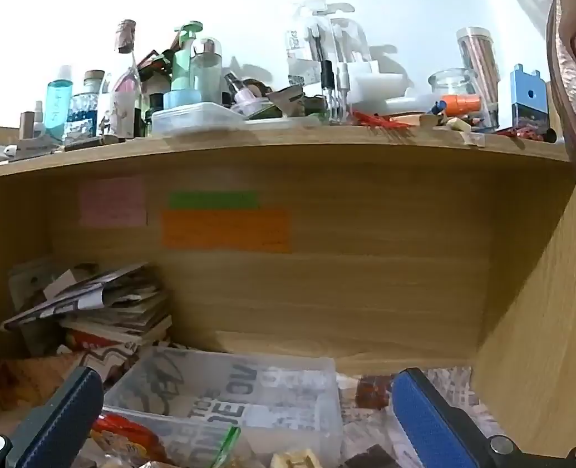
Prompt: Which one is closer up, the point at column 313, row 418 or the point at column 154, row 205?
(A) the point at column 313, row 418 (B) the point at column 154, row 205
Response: (A)

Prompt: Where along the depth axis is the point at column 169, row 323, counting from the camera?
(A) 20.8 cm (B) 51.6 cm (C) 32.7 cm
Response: (B)

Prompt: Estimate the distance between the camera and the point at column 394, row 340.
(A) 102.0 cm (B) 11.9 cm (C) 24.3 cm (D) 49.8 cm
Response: (D)

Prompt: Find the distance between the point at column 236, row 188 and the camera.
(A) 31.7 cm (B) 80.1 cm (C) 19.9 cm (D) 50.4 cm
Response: (D)

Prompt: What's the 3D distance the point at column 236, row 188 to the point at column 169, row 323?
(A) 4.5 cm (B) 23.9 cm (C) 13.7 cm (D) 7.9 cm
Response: (B)

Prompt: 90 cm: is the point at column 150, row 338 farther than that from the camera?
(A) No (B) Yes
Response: (A)

